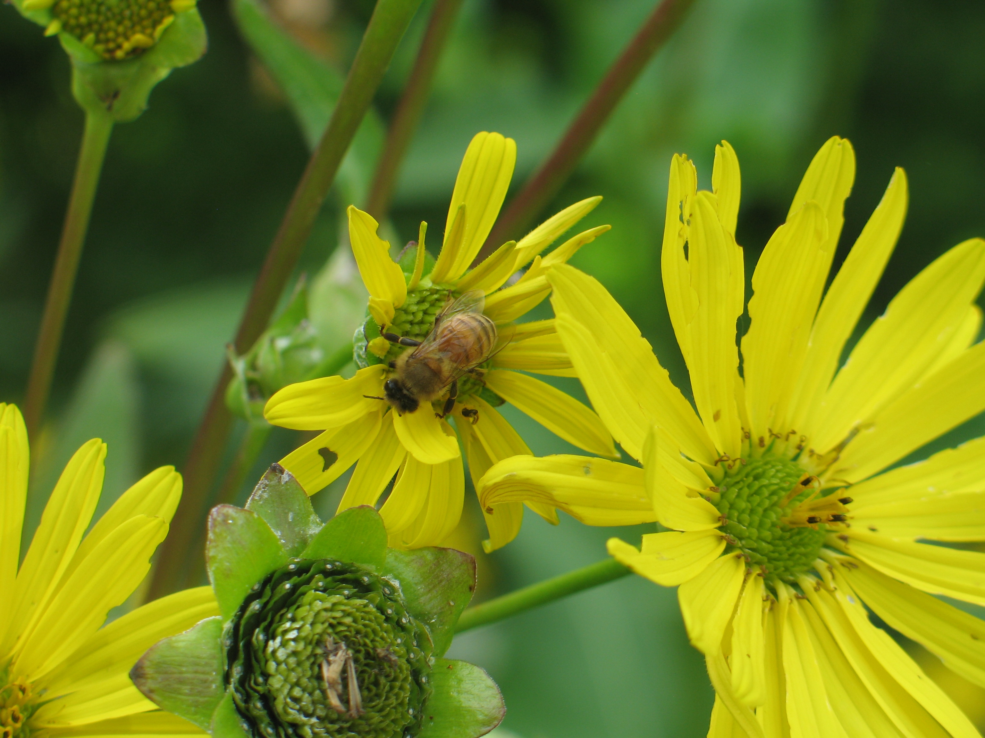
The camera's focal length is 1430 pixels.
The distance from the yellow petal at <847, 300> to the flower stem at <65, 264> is 0.09m.
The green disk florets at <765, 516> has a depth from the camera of 0.16m.
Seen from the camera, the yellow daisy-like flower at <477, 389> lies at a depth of 0.15m.
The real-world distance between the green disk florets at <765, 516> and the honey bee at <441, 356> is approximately 0.04m.
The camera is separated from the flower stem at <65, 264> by 0.16m.
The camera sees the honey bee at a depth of 0.14m.
